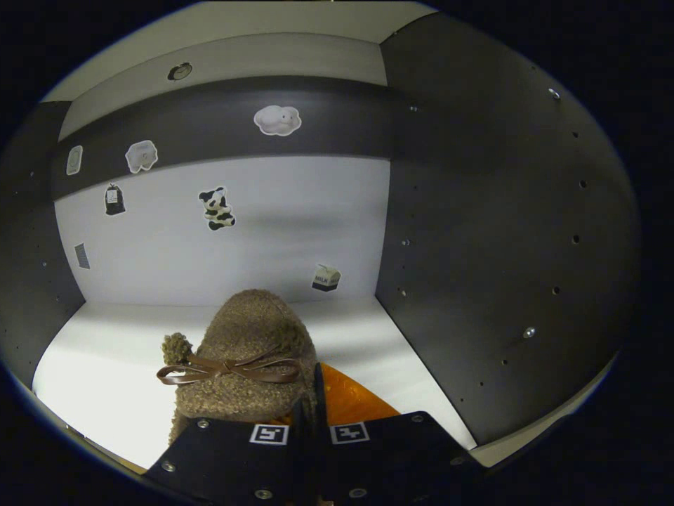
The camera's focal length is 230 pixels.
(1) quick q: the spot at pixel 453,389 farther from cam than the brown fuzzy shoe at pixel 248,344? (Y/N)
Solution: Y.
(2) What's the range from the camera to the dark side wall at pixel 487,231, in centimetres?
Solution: 12.9 centimetres.
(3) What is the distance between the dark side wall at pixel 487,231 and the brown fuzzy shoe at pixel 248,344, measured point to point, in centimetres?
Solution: 18.1 centimetres.
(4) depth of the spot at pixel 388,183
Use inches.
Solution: 10.2 inches.
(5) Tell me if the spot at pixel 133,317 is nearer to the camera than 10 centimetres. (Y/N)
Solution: N.
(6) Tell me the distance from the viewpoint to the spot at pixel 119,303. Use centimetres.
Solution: 22.1 centimetres.
